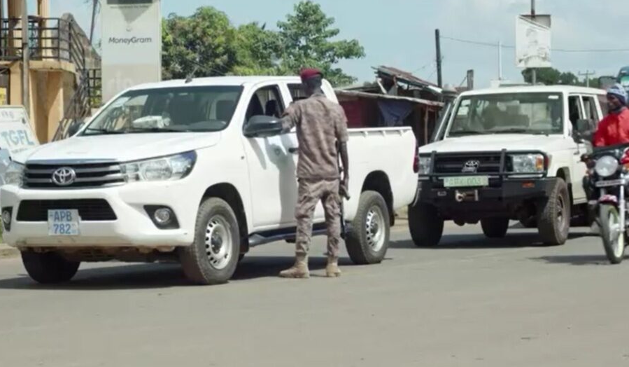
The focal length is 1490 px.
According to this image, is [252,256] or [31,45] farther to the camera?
[31,45]

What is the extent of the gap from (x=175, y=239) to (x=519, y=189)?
6.26 m

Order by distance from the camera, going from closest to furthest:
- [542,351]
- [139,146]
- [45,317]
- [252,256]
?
1. [542,351]
2. [45,317]
3. [139,146]
4. [252,256]

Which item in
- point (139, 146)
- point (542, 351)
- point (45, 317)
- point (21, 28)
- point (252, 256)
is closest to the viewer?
point (542, 351)

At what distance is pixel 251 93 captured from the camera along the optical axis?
547 inches

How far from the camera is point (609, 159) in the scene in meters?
15.0

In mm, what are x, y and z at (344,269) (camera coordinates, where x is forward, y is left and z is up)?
(14770, -297, -855)

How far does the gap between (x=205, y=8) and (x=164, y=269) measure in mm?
56335

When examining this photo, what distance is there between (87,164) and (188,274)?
130 centimetres

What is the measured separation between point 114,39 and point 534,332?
59.2 feet

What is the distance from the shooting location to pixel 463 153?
58.2 feet

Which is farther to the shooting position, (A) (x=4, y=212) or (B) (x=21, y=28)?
(B) (x=21, y=28)

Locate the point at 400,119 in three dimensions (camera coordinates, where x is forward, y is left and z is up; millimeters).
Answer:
(40457, -2335, 1738)

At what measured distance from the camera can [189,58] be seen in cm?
6854

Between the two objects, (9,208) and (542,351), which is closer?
(542,351)

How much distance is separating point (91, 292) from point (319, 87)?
9.37 ft

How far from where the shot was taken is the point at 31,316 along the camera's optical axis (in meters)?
10.8

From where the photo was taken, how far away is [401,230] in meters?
23.1

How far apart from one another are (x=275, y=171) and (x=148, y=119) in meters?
1.27

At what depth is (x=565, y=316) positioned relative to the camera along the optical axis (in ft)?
34.4

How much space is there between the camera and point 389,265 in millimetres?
15321

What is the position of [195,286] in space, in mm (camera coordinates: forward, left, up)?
(12892, 1030, -894)

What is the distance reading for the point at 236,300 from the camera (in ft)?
38.3
